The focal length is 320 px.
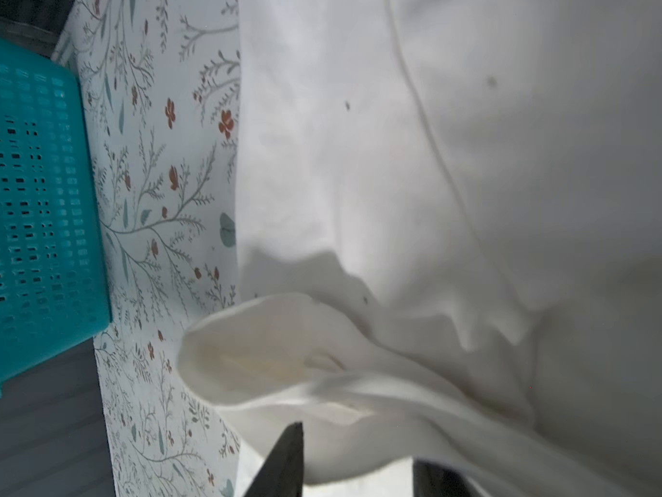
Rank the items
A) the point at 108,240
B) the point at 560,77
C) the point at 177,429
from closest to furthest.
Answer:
the point at 560,77 → the point at 177,429 → the point at 108,240

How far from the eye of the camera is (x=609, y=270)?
0.189 feet

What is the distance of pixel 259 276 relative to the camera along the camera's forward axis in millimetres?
136

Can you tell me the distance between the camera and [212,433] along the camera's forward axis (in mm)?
241

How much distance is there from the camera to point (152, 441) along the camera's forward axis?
360mm

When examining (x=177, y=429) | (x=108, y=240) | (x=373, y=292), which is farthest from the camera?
(x=108, y=240)

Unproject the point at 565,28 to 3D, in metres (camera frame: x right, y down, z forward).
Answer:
(0.045, -0.039, 0.059)

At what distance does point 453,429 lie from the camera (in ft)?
0.241

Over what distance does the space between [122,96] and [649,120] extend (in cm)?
34.4

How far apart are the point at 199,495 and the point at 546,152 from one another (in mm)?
337

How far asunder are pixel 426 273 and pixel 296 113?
73 mm

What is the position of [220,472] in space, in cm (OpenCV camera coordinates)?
(-7.9, 15.2, 23.9)

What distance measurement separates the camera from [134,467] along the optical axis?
0.443m

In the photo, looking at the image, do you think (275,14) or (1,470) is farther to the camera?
(1,470)

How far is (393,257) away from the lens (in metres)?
0.087

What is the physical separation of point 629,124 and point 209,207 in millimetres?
194

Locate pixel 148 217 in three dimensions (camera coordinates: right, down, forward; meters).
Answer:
(-0.148, -0.023, 0.282)

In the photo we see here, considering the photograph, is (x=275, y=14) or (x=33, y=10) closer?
(x=275, y=14)

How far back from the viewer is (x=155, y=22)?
0.226 m

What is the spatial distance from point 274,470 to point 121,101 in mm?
319

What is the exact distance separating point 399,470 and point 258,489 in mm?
44

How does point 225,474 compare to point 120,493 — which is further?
point 120,493

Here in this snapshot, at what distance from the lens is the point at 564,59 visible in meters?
0.059
